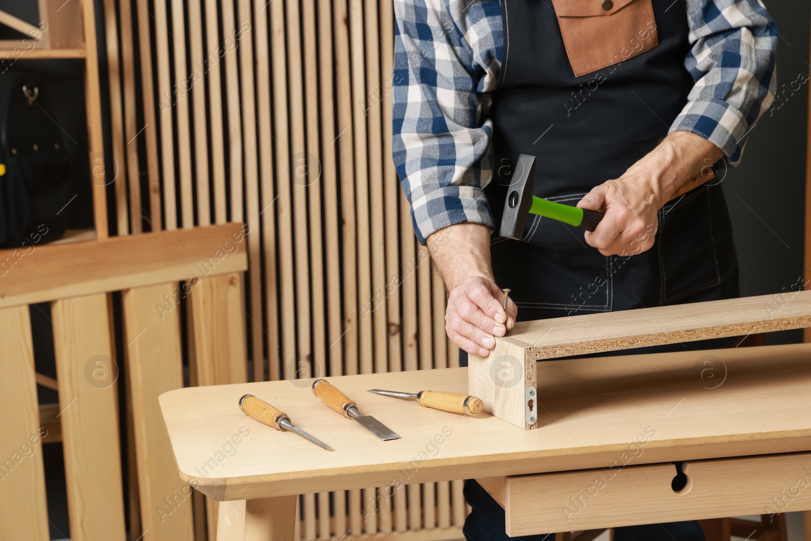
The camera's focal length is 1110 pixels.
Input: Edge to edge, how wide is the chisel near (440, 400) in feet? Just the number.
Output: 0.1
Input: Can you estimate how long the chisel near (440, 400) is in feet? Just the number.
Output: 0.6
